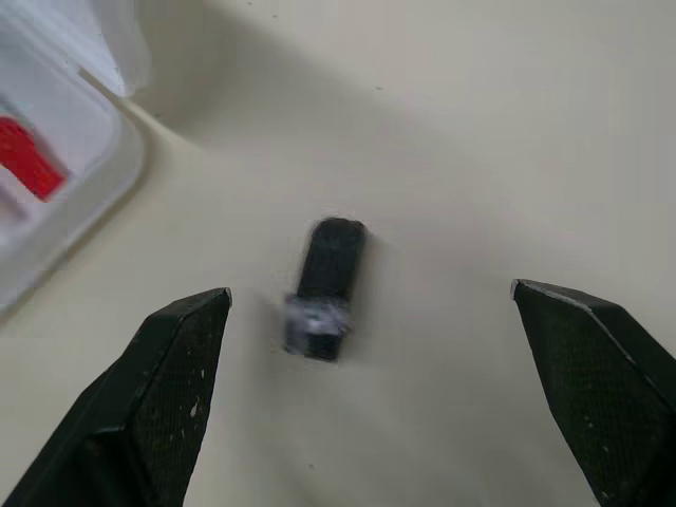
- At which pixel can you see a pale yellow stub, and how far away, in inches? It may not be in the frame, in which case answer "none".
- none
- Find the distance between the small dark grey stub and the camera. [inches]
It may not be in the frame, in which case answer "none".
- About 4.4 inches
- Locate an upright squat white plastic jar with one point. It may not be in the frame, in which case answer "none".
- none
